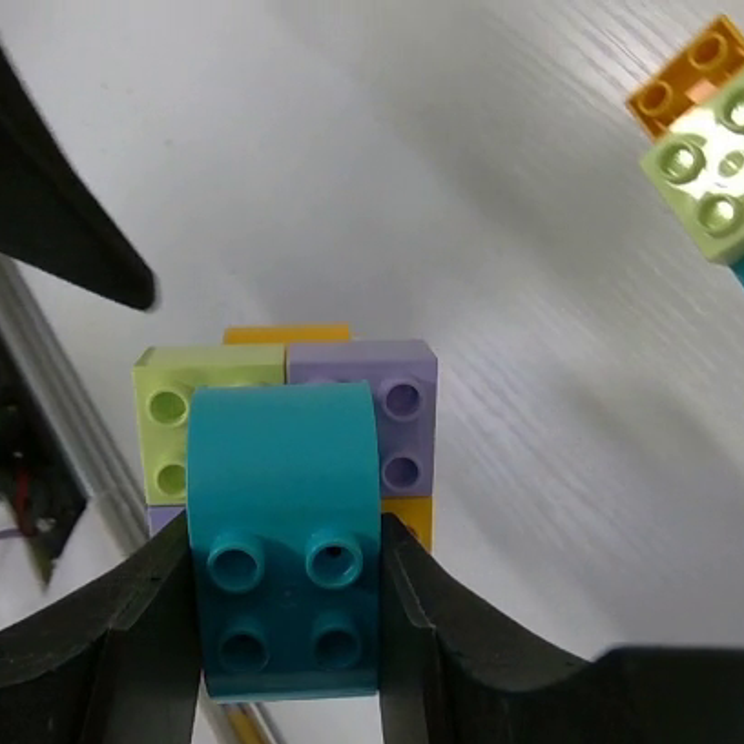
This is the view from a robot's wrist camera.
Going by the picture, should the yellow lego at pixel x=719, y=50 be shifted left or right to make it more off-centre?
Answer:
right
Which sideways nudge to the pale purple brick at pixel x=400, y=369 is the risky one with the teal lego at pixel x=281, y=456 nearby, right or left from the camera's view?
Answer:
left
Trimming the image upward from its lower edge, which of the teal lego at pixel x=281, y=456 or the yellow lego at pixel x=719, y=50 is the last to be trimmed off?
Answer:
the yellow lego
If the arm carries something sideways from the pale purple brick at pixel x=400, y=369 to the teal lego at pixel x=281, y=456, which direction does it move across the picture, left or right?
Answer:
left
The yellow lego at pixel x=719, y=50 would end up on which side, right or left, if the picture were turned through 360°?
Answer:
right
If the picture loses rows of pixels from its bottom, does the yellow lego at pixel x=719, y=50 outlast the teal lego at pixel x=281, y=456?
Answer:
yes
